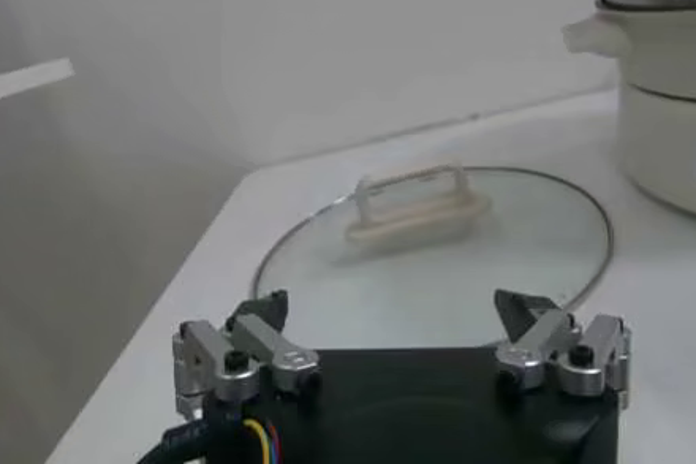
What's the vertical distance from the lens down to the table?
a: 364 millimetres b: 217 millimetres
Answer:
b: 217 millimetres
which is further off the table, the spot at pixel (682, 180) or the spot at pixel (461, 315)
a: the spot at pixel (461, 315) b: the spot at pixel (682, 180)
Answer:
b: the spot at pixel (682, 180)
